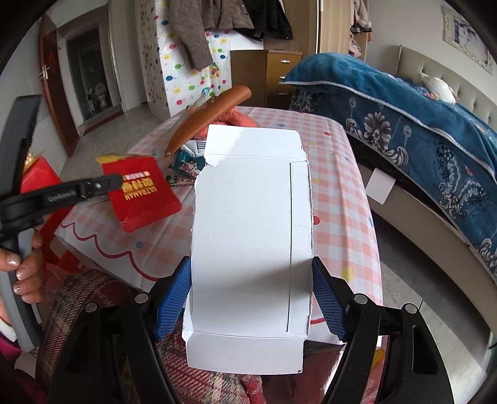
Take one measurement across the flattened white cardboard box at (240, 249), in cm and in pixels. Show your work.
Real span ~ 7.3 cm
Endpoints: (190, 246), (313, 255)
Apparent span = sqrt((313 - 190)**2 + (255 - 246)**2) = 123 px
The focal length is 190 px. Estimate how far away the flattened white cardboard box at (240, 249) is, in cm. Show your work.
Distance from the camera = focal length * real span / apparent span = 190 * 7.3 / 123 = 11.3 cm
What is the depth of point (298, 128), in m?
0.36
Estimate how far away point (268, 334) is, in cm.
9.2
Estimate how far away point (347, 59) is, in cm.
36.1
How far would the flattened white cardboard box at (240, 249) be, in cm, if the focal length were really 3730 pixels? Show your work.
Distance from the camera = focal length * real span / apparent span = 3730 * 7.3 / 123 = 221.4 cm
